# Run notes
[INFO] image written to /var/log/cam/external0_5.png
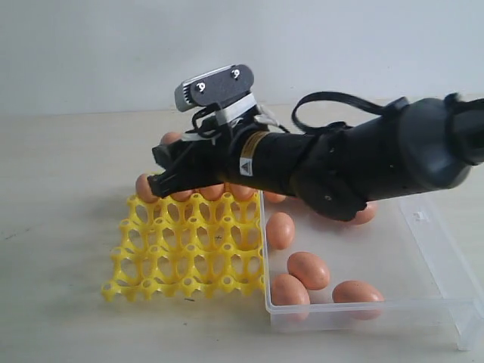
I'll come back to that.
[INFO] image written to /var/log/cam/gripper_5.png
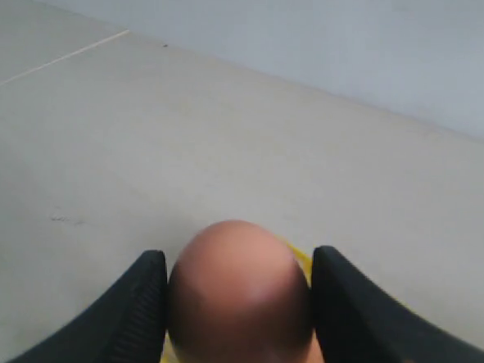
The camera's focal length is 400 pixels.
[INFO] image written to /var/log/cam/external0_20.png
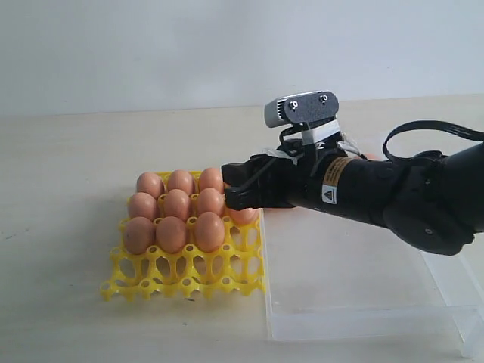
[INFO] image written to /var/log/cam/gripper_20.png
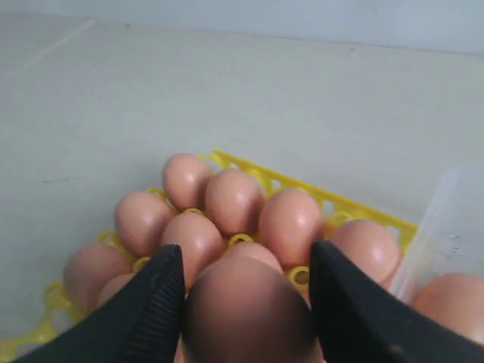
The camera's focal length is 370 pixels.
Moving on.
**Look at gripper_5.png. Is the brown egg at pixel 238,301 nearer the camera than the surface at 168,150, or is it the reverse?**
The brown egg at pixel 238,301

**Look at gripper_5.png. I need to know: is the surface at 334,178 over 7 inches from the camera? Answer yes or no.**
Yes

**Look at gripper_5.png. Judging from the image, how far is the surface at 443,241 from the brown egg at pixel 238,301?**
11 inches

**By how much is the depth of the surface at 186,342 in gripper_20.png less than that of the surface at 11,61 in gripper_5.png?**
24 inches

